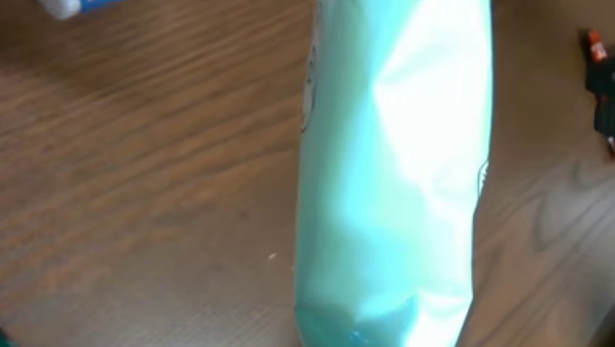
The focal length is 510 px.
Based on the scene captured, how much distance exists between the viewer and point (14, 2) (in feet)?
1.003

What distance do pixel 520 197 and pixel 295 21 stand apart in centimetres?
27.1

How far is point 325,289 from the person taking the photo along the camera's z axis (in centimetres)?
6.6

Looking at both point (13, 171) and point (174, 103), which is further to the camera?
point (174, 103)

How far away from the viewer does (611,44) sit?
1.893 feet

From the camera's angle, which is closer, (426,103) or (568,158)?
(426,103)

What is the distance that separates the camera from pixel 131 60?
330mm

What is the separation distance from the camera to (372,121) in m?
0.064

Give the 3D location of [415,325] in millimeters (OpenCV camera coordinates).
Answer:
(14, 20, 66)

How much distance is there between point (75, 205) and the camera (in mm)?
307

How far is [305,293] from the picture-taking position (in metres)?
0.068

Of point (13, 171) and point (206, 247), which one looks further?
point (206, 247)

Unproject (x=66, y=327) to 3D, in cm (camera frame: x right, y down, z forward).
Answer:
(-13.3, 8.6, 29.8)

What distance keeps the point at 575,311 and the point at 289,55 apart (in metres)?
0.389

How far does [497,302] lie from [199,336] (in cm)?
26.9

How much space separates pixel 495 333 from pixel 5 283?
0.373 m

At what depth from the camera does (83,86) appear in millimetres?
316

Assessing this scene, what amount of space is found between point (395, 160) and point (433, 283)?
0.017 m

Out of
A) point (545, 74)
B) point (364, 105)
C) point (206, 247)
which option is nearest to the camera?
point (364, 105)

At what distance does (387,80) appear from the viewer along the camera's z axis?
6.4 centimetres

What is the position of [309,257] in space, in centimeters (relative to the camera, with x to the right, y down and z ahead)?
(0.1, 1.1, 6.8)

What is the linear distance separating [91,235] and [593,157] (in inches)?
19.85

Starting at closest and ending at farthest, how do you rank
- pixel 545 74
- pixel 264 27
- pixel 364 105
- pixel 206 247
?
1. pixel 364 105
2. pixel 206 247
3. pixel 264 27
4. pixel 545 74
